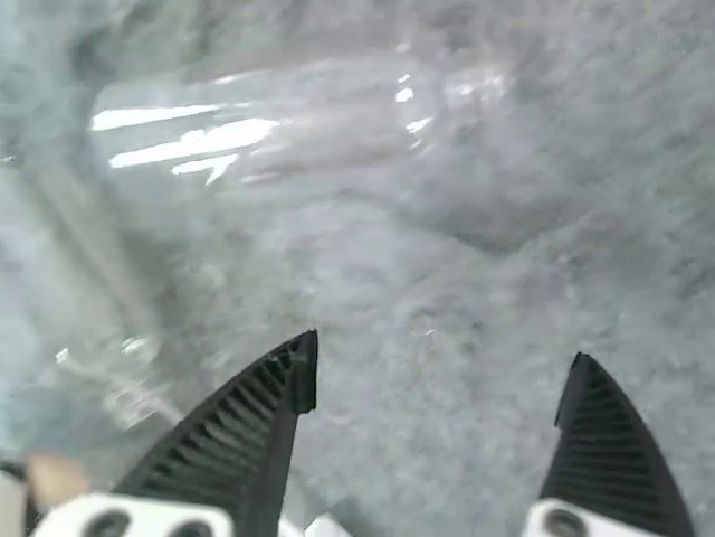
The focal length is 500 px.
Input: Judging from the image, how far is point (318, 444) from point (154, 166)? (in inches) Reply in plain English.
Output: A string stretched from point (318, 444) to point (154, 166) would measure 4.6 inches.
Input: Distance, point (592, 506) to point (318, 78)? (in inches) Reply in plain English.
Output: The straight-line distance between point (592, 506) and point (318, 78) is 5.6 inches.
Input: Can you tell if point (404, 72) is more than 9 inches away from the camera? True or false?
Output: false
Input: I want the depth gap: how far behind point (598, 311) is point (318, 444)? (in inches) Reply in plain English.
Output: Taking point (598, 311) as the reference, point (318, 444) is farther away by 1.0 inches.
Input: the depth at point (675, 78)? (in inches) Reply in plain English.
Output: The camera sees point (675, 78) at a depth of 5.7 inches.
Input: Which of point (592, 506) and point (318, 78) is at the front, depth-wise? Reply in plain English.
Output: Point (592, 506) and point (318, 78) differ in depth, and the closer of them is point (592, 506).
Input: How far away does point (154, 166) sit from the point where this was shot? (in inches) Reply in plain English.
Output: The range from the camera to point (154, 166) is 7.1 inches.
